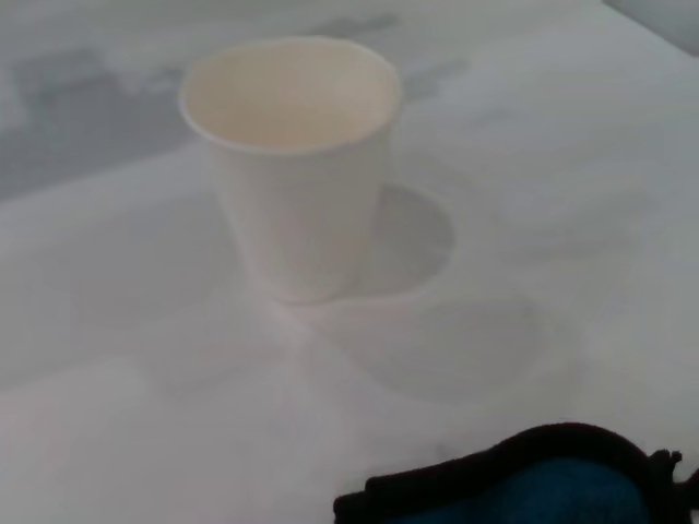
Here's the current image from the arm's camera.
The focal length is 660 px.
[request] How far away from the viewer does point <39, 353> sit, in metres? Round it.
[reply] I'd say 0.26 m.
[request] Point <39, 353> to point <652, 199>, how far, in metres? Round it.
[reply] I'd say 0.28 m.
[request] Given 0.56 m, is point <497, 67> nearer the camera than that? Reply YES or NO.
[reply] YES.
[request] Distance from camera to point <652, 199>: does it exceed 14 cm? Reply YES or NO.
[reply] YES.
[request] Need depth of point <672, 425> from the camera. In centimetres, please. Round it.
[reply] I'd say 24 cm.
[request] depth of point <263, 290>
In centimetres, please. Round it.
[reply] It's 28 cm away.
